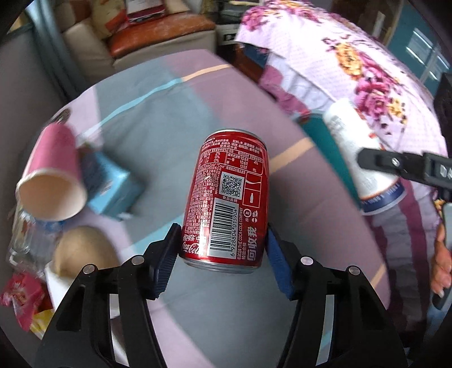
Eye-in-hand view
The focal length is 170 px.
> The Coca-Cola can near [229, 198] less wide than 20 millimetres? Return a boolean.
false
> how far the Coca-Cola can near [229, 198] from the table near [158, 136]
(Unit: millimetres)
roughly 148 millimetres
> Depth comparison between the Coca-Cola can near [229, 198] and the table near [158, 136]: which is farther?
the table
